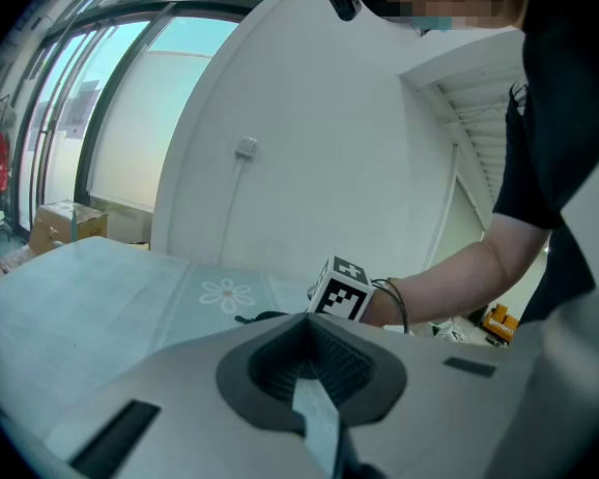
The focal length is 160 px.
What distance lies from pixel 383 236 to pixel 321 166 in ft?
2.370

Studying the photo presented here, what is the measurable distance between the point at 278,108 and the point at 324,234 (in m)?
0.776

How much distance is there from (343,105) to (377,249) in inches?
41.47

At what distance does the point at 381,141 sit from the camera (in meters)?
0.912

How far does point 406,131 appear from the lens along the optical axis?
3.140ft

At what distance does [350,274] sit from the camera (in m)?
0.195

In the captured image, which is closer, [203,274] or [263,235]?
[203,274]

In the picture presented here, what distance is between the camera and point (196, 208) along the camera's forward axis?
706 mm

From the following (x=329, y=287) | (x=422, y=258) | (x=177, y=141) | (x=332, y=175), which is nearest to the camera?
(x=329, y=287)

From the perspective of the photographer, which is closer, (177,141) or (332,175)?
(177,141)

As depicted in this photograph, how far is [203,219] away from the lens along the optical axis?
73.2cm

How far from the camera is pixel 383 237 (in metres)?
1.126

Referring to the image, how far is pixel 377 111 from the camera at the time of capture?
33.20 inches

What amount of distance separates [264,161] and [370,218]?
2.572 feet

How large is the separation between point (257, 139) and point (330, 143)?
1.351ft

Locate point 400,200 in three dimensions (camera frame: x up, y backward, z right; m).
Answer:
(0.316, -1.090, 0.804)

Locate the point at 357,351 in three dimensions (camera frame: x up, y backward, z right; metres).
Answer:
(-0.049, -0.058, 0.025)

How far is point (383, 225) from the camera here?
1094mm

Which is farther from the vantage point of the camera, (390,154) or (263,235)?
(390,154)

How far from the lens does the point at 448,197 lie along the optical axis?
4.324ft

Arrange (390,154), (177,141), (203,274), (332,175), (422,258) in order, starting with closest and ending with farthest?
(203,274), (177,141), (332,175), (390,154), (422,258)

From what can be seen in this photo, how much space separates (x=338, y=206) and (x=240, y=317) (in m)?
0.810

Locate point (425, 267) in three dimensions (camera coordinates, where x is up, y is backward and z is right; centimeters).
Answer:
(-31.6, -142.9, 139.4)
